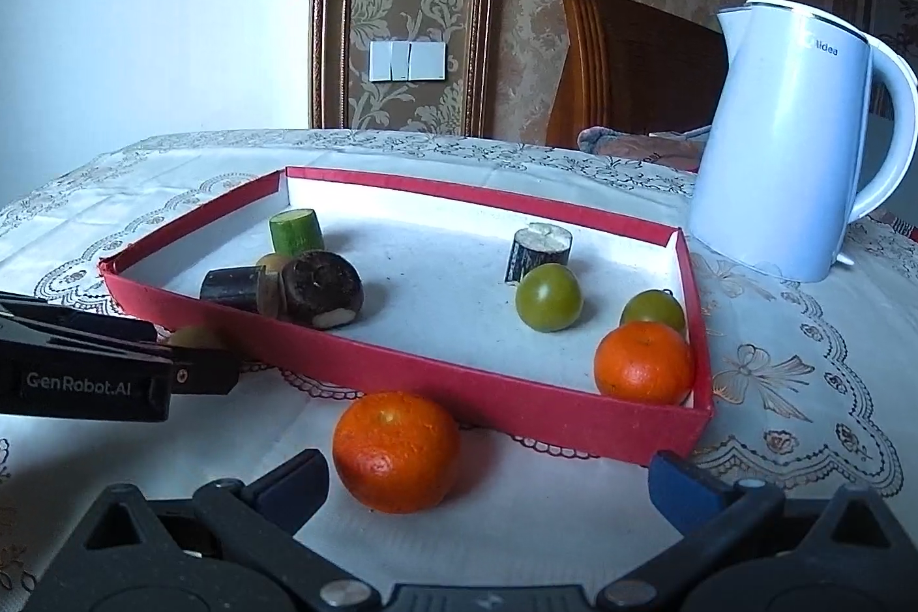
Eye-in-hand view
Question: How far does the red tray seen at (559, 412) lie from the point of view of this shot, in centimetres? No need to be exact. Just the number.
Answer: 17

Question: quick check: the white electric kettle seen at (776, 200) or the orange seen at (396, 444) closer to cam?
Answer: orange

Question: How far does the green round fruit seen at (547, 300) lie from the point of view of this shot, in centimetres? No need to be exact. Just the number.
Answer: 24

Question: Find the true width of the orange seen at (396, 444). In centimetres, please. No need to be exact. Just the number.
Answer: 4

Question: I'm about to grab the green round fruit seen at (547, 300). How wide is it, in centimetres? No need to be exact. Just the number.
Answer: 3

